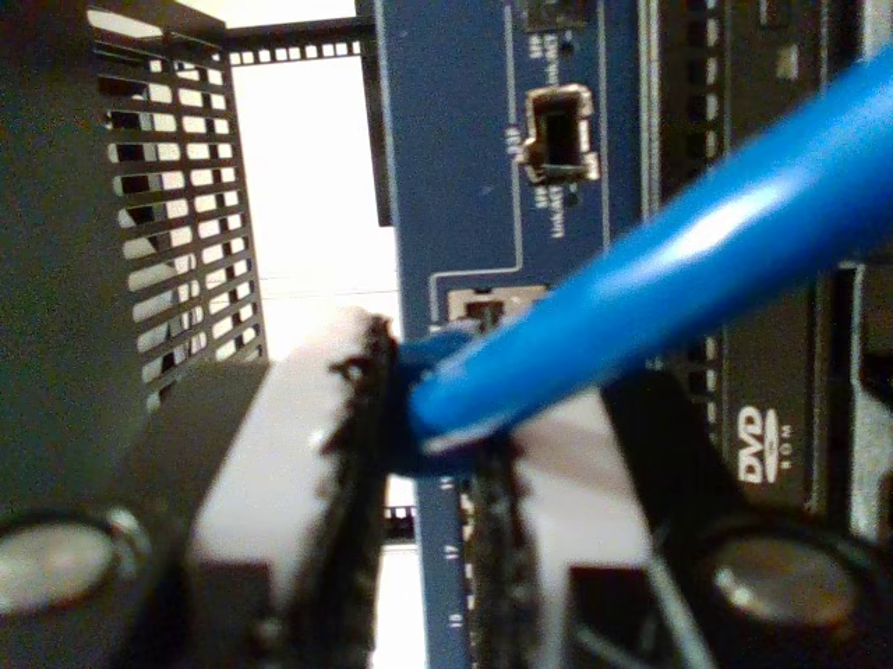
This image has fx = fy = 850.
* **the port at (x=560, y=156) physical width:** 0.4 inches
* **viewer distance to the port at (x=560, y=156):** 5.8 inches
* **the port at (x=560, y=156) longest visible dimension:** 0.6 inches
